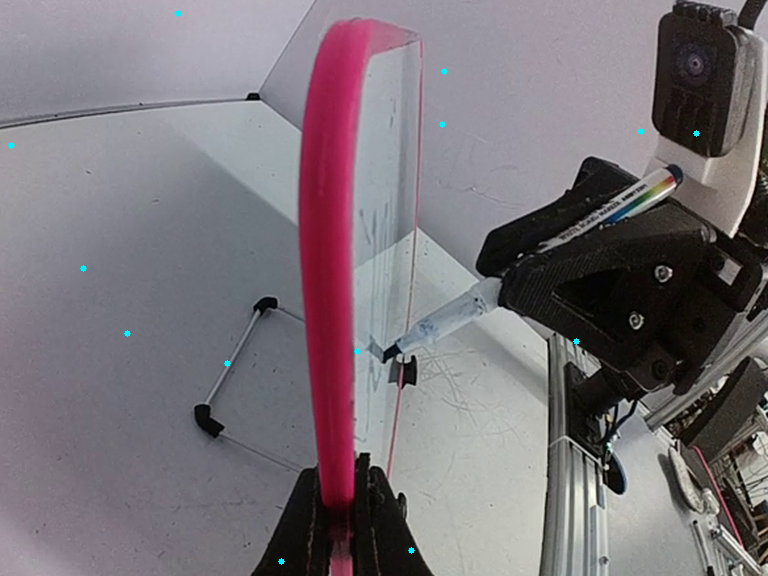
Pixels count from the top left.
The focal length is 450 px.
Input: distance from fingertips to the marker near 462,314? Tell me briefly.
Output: Distance from the claw tips to the marker near 462,314 is estimated at 64 millimeters.
